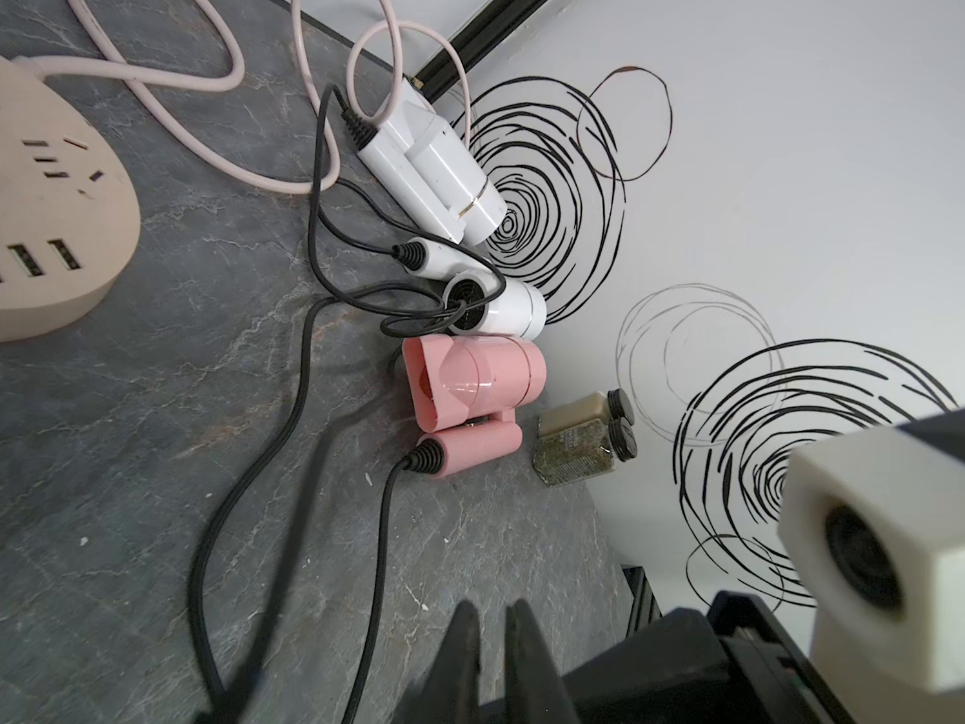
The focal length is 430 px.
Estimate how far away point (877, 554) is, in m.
0.076
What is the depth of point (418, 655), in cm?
27.6
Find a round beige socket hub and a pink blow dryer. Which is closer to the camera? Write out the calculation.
Round beige socket hub: pixel (10, 220), depth ≈ 15.9 cm
Pink blow dryer: pixel (470, 375), depth ≈ 33.6 cm
Depths: 15.9 < 33.6
Closer: round beige socket hub
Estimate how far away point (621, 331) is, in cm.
59.2
